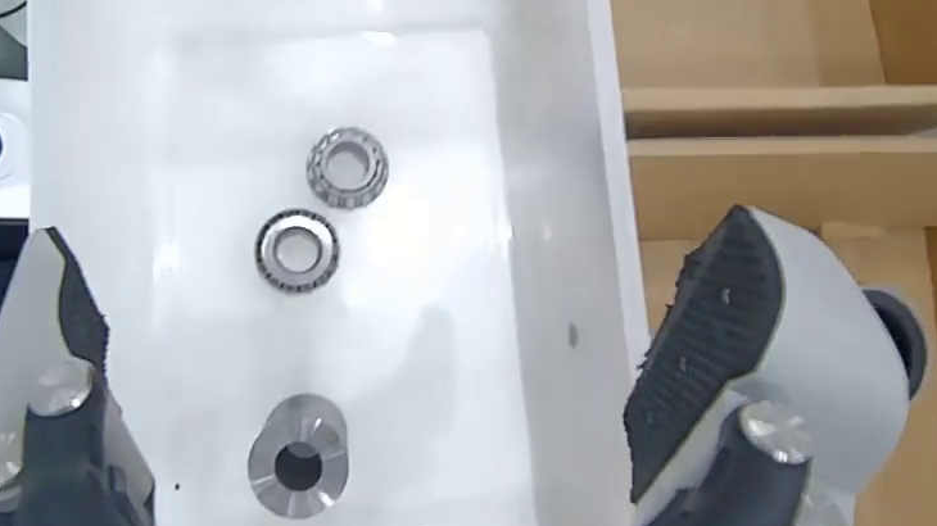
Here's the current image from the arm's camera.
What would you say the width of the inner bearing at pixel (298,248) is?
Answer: 3.6 centimeters
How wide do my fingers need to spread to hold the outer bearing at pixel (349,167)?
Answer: 3.7 centimeters
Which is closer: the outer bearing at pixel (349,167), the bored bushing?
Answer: The bored bushing
